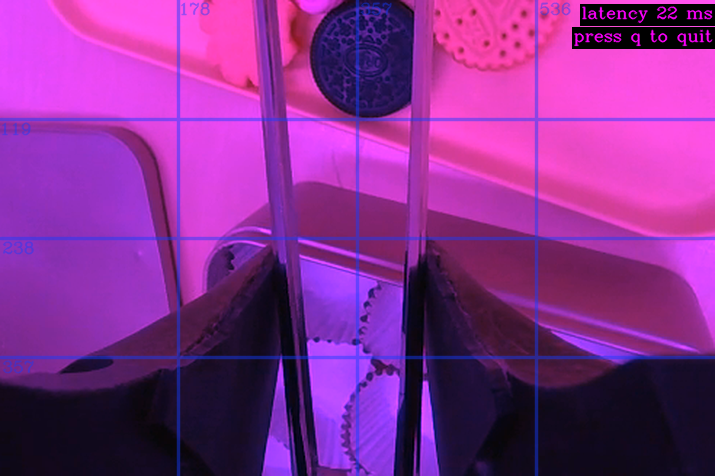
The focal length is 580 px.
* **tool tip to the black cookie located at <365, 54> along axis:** 9 centimetres.
